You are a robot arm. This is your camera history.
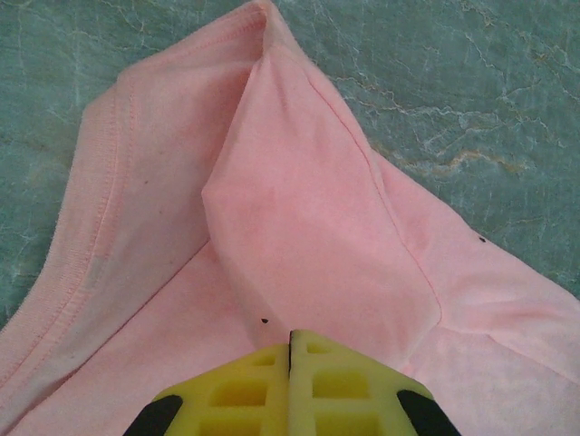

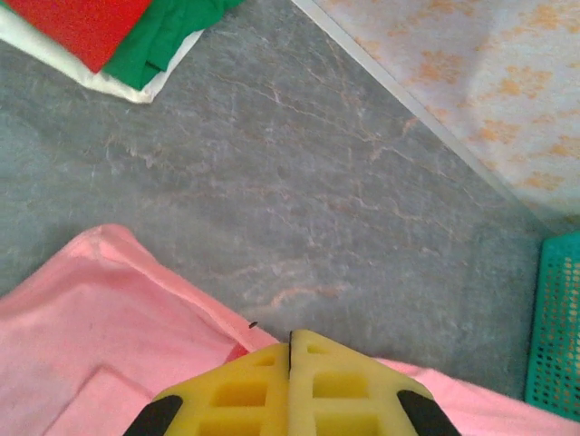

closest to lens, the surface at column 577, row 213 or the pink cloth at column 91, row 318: the pink cloth at column 91, row 318
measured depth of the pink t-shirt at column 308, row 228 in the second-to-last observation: 19.7 cm
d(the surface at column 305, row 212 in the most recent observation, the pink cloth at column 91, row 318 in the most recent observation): 20.2 cm
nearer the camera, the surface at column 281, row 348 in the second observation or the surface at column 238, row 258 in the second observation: the surface at column 281, row 348 in the second observation
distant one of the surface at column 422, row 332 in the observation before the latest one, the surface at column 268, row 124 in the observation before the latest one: the surface at column 422, row 332 in the observation before the latest one
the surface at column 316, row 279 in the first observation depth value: 20.4 cm
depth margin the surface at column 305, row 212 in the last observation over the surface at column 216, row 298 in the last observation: 5.4 cm
